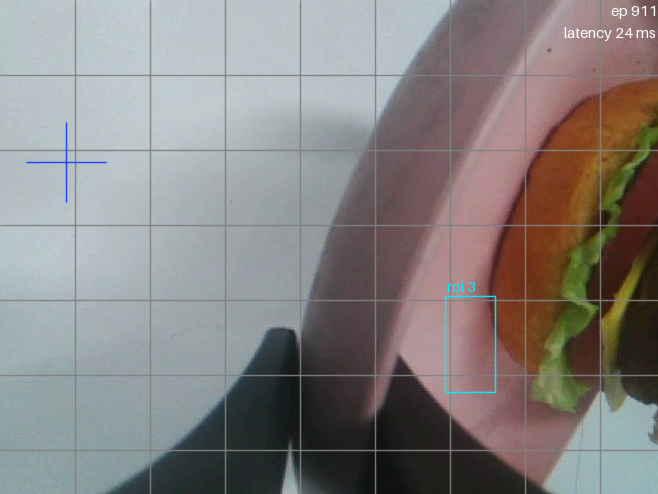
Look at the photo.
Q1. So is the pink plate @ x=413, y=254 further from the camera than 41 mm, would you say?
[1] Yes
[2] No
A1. [1] Yes

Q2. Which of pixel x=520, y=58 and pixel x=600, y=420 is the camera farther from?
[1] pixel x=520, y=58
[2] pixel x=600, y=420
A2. [2] pixel x=600, y=420

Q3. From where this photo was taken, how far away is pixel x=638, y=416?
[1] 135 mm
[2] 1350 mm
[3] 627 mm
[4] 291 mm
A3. [3] 627 mm

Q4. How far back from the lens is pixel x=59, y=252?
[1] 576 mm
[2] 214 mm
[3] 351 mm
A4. [2] 214 mm

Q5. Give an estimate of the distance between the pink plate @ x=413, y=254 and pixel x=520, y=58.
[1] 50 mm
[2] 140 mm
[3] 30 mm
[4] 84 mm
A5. [3] 30 mm

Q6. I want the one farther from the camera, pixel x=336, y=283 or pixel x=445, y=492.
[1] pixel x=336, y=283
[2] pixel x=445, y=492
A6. [1] pixel x=336, y=283

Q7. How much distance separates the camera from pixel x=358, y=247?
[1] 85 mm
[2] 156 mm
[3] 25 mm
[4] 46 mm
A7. [1] 85 mm

